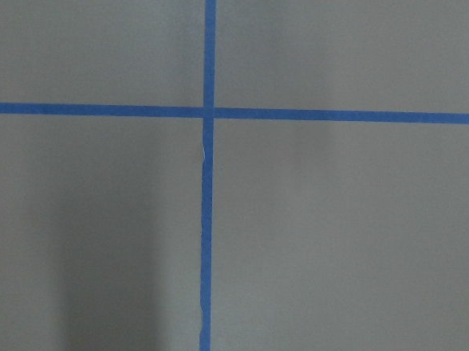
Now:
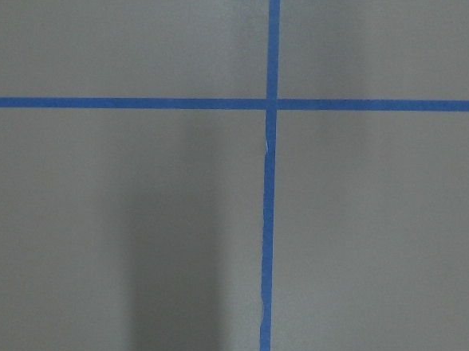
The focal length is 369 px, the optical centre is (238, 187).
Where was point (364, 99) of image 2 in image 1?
[297, 109]
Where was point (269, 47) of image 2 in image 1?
[206, 56]
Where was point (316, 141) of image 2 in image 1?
[252, 149]
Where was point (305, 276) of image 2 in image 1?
[243, 282]
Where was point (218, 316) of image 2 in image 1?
[156, 326]
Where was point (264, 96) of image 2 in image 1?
[201, 105]
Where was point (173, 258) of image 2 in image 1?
[109, 269]
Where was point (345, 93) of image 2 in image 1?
[280, 103]
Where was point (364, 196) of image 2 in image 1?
[299, 202]
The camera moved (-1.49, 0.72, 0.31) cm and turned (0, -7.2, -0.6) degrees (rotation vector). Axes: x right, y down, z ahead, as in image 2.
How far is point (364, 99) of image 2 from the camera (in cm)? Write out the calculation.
Match in image 1: (297, 109)
Lens distortion: small
Corrected for the turn = (297, 109) rotated by (0, 7.2, 0.6) degrees = (347, 108)
Disparity in x = 347 − 364 = -17 px
Pixels from centre = 347 − 238 = 109 px
Depth = (focal length × move right − pixels from centre × move ahead) / disparity = (369 × (-1.49) − 109 × 0.31) / (-17) = (-549.81 − 33.79) / (-17) = -583.6 / (-17) = 34.3 cm
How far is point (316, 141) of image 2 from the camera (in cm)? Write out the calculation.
Match in image 1: (252, 149)
Lens distortion: small
Corrected for the turn = (252, 149) rotated by (0, 7.2, 0.6) degrees = (299, 149)
Disparity in x = 299 − 316 = -17 px
Pixels from centre = 299 − 238 = 61 px
Depth = (focal length × move right − pixels from centre × move ahead) / disparity = (369 × (-1.49) − 61 × 0.31) / (-17) = (-549.81 − 18.91) / (-17) = -568.72 / (-17) = 33.5 cm
